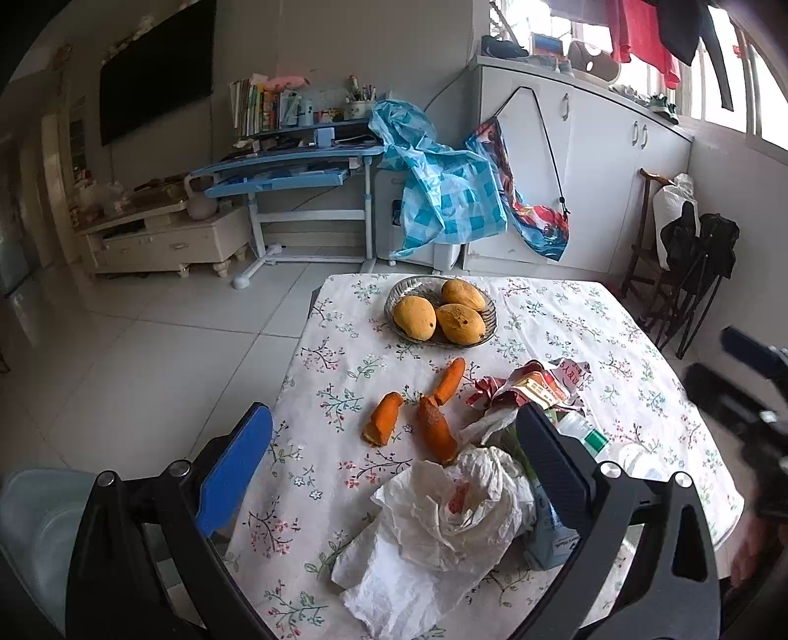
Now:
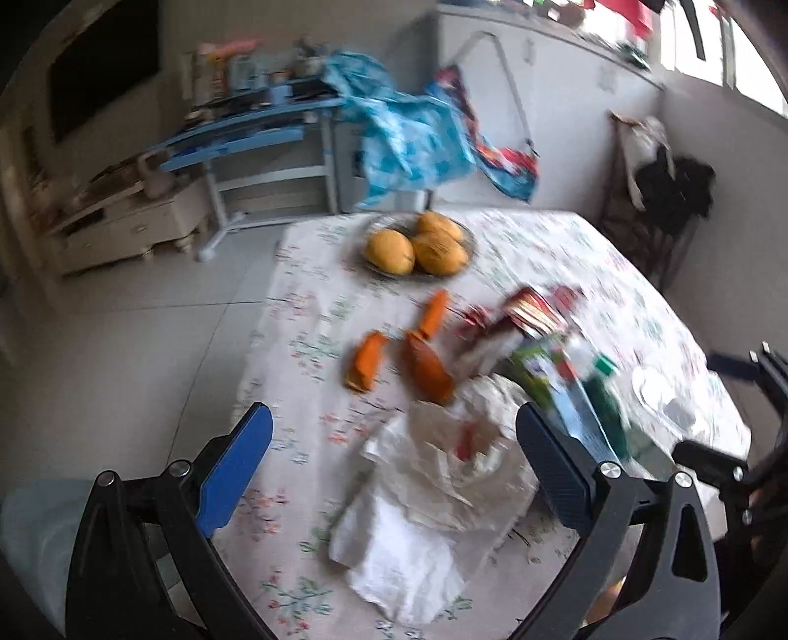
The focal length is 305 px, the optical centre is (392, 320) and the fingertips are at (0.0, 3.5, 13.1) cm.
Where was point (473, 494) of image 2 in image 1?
[458, 541]
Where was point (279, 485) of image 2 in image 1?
[295, 515]
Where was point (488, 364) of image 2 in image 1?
[488, 435]
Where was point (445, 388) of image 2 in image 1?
[450, 450]
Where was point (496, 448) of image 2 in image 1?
[483, 507]
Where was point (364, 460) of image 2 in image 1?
[371, 503]
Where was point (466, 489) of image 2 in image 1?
[453, 537]
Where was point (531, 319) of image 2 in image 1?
[533, 396]
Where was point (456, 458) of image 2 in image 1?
[448, 511]
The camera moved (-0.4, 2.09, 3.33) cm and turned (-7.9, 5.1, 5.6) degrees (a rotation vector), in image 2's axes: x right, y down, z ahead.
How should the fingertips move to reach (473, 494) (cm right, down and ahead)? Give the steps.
Match in image 1: (458, 541)
Lens distortion: too large to triangulate
Estimated depth ≈ 14.5 cm
Right of the camera ≈ 4.5 cm
Down from the camera ≈ 9.7 cm
Offset = (right, down, depth) - fingertips = (4.5, 9.7, 14.5) - (0.0, 3.5, 13.1) = (4.5, 6.2, 1.4) cm
Would the fingertips close on that exact spot? no
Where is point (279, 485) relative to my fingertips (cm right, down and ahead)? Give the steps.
Match in image 1: (295, 515)
Lens distortion: too large to triangulate
Estimated depth ≈ 17.1 cm
Right of the camera ≈ -7.5 cm
Down from the camera ≈ 11.0 cm
Offset = (right, down, depth) - fingertips = (-7.5, 11.0, 17.1) - (0.0, 3.5, 13.1) = (-7.5, 7.5, 4.0) cm
Would the fingertips close on that exact spot? no
